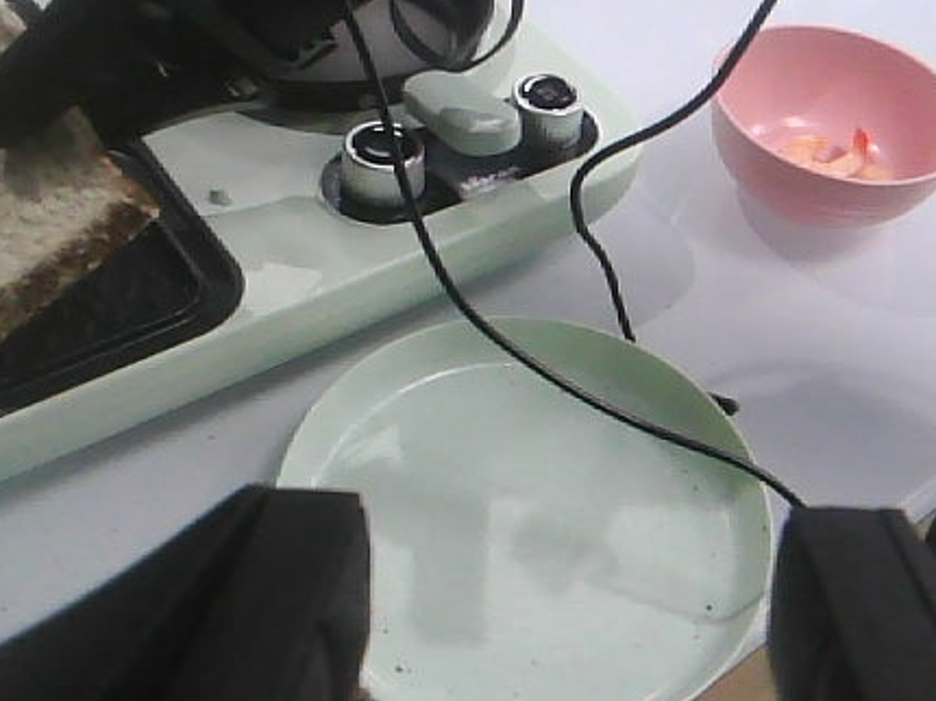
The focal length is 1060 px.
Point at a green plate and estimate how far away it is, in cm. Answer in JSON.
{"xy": [540, 547], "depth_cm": 40.8}
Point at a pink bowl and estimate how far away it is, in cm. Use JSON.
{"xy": [845, 101], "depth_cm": 60.0}
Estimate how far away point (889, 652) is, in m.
0.088
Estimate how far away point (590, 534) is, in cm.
41.5
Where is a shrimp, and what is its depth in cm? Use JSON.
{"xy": [834, 151], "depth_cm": 58.8}
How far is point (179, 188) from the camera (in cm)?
43.2
